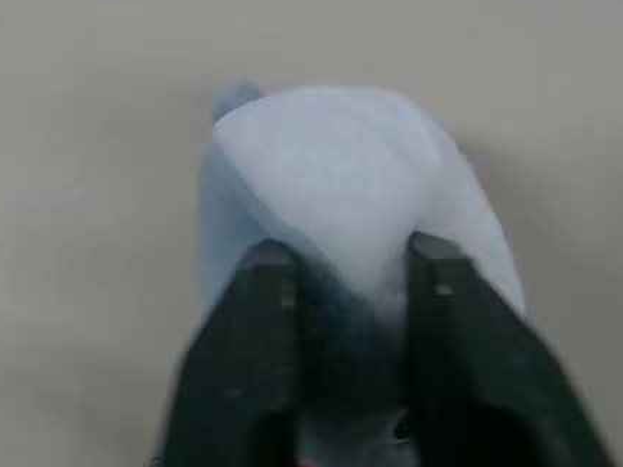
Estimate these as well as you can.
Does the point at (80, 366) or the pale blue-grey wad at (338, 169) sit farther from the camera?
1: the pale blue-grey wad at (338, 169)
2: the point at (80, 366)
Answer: 2: the point at (80, 366)
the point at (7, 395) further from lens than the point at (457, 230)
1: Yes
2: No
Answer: 1: Yes
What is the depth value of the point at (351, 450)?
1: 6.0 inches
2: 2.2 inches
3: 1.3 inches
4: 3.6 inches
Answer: 4: 3.6 inches
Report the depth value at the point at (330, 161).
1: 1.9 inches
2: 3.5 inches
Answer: 2: 3.5 inches
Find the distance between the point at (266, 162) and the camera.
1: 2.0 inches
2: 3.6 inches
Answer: 2: 3.6 inches
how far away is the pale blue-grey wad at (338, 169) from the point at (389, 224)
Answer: 0.5 inches
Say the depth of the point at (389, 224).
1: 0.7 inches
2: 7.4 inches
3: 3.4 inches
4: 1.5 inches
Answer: 3: 3.4 inches
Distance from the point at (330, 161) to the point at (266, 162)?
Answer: 0.4 inches
